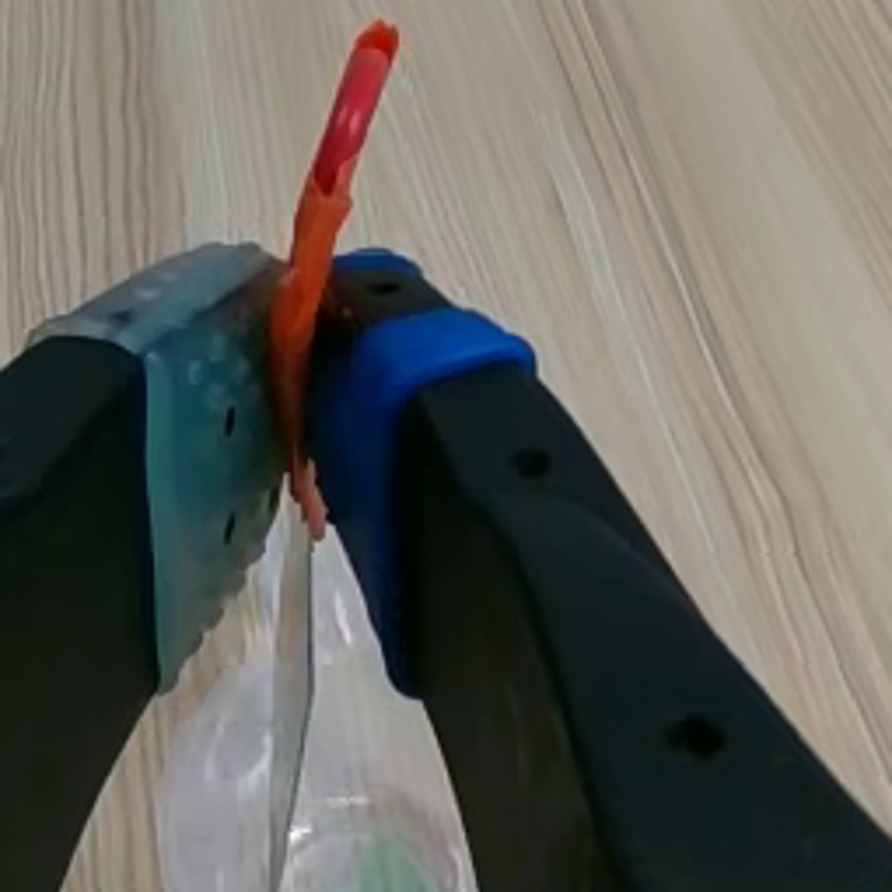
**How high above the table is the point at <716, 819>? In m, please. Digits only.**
0.325

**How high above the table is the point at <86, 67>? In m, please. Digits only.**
0.000

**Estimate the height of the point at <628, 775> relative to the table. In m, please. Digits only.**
0.323

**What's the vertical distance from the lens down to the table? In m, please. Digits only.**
0.386

